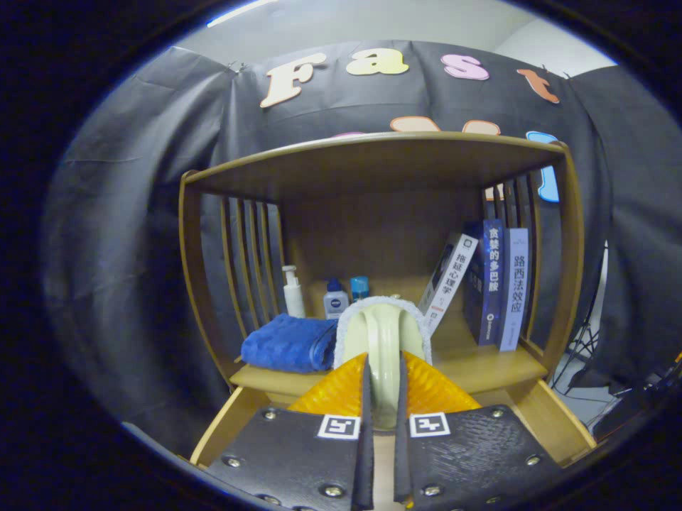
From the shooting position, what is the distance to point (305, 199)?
593mm

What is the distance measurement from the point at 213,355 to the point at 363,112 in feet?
2.756

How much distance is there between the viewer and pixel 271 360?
0.344 m

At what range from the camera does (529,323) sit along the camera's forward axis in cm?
28.4

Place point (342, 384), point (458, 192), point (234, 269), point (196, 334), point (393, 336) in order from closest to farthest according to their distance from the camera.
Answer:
point (342, 384), point (393, 336), point (234, 269), point (458, 192), point (196, 334)

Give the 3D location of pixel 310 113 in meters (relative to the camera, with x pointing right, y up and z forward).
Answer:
(-0.140, 0.575, 0.675)

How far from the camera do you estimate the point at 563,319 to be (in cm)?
19.5

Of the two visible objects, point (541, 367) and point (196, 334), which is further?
point (196, 334)

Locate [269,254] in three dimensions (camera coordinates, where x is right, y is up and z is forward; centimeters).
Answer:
(-17.3, 0.4, 54.2)

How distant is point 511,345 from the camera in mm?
296

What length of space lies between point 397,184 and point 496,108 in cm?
58.1

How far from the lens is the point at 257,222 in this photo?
503 millimetres

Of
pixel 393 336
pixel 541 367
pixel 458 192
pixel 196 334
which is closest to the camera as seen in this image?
pixel 393 336

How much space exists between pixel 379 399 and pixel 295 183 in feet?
1.343

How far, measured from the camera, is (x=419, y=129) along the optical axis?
1.953ft

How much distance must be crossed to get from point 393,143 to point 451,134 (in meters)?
0.070

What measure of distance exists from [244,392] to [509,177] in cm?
66.8

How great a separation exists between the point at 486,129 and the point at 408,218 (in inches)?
18.61

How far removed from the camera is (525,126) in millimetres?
492

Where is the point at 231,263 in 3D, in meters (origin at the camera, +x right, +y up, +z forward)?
(-0.206, -0.015, 0.400)

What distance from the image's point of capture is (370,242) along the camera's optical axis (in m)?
0.586

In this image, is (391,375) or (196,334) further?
(196,334)

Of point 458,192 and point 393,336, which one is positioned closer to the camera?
point 393,336
